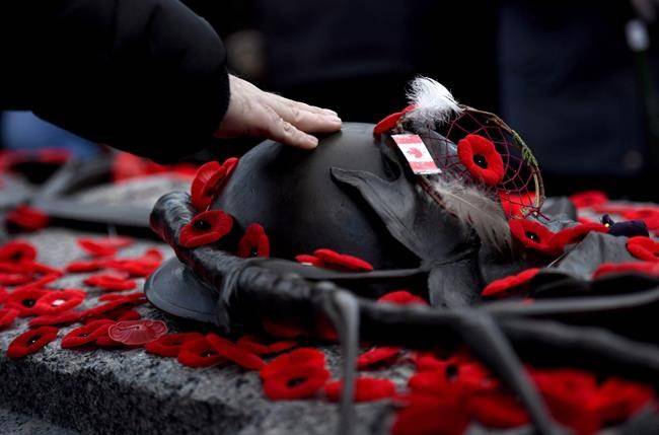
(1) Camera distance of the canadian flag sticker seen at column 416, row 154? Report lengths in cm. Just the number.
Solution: 85.4
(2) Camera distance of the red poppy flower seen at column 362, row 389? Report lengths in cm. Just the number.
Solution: 71.9
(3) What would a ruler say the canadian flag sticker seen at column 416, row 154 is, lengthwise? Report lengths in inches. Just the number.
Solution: 1.6
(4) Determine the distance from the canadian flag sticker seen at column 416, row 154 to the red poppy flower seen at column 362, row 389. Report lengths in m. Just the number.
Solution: 0.218
